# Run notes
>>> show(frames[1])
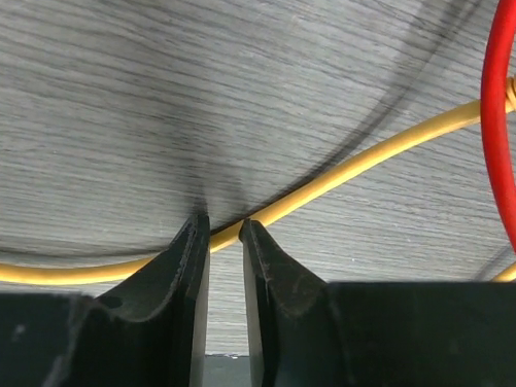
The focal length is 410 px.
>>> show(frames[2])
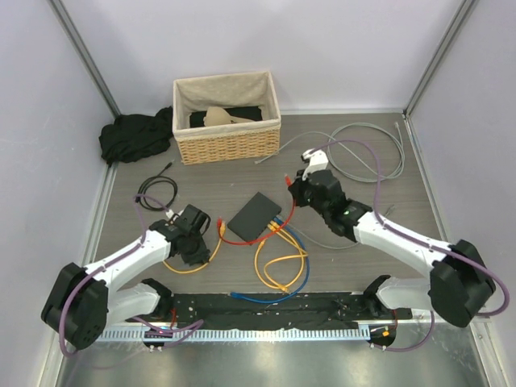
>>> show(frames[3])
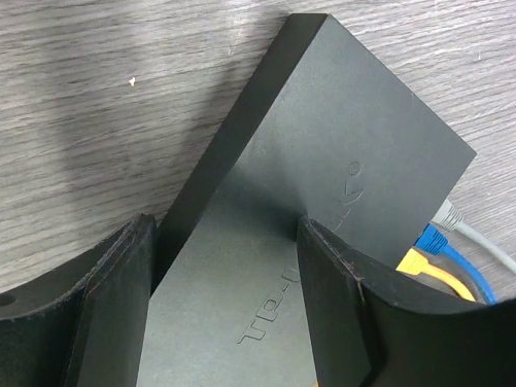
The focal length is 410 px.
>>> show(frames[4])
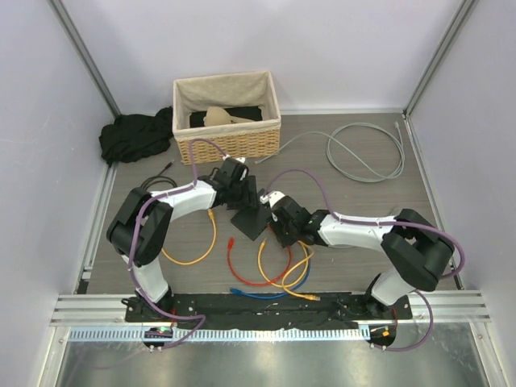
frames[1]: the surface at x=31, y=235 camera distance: 5.4 inches.
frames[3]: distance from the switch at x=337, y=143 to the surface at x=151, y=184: 2.7 inches.
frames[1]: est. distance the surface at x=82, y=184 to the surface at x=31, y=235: 1.2 inches.
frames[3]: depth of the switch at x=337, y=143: 5.8 inches.
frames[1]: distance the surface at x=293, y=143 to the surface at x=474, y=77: 2.5 inches.
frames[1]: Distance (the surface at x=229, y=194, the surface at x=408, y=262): 4.1 inches.
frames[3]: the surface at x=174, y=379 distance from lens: 6.1 inches.
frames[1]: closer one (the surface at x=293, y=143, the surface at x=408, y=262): The surface at x=293, y=143.
